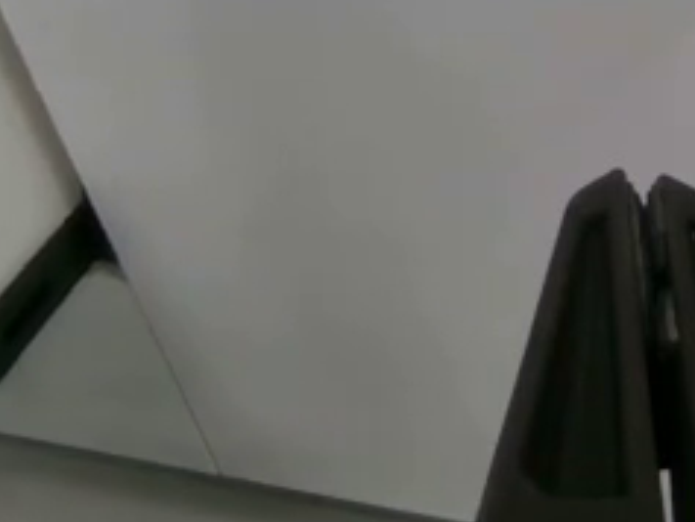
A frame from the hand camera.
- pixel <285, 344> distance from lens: 25.3 in
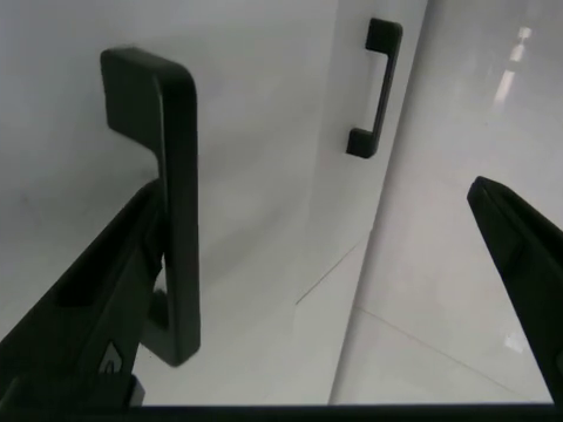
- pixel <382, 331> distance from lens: 24.4 in
